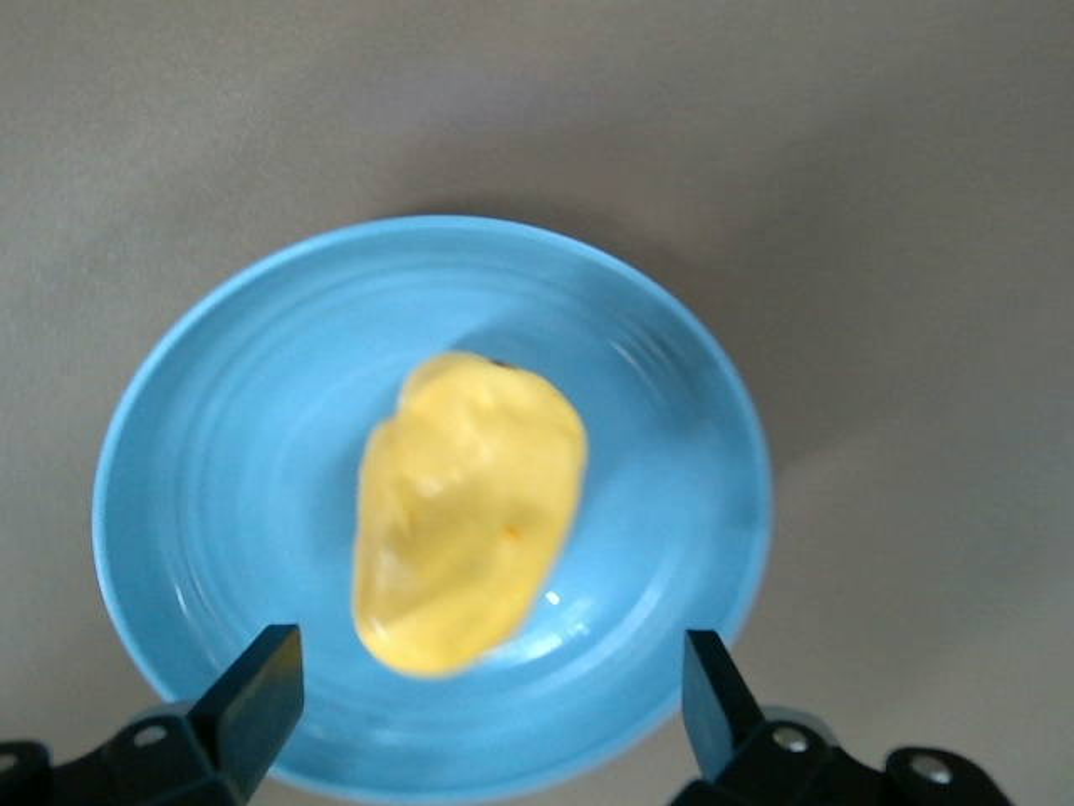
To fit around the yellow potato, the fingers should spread 0.055 metres.
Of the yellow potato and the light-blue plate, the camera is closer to the yellow potato.
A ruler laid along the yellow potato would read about 0.085 metres.
